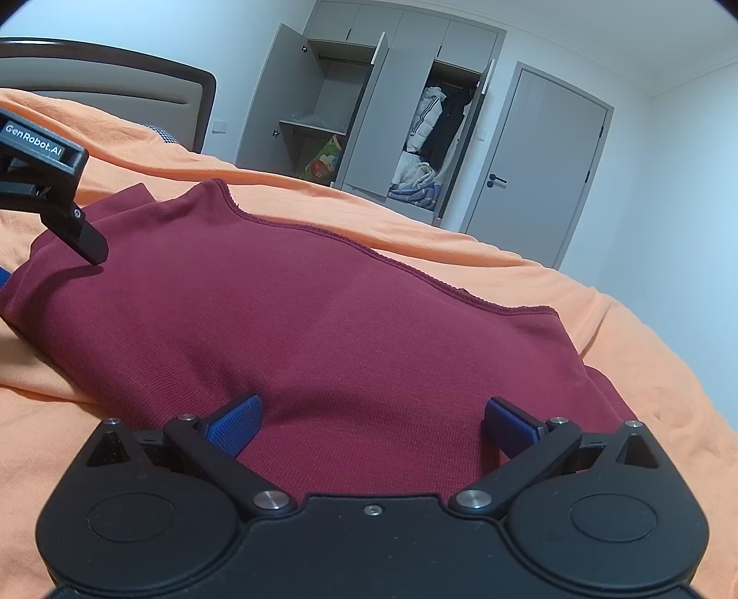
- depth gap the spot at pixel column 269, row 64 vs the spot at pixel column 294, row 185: 1.51 meters
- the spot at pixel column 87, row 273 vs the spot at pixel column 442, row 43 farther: the spot at pixel column 442, row 43
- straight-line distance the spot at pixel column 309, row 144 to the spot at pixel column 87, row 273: 3.50 meters
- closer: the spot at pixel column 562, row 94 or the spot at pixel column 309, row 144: the spot at pixel column 562, row 94
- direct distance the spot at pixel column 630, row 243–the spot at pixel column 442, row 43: 2.17 meters
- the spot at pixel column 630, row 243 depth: 2.01 meters
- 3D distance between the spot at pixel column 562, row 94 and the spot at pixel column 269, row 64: 2.40 meters
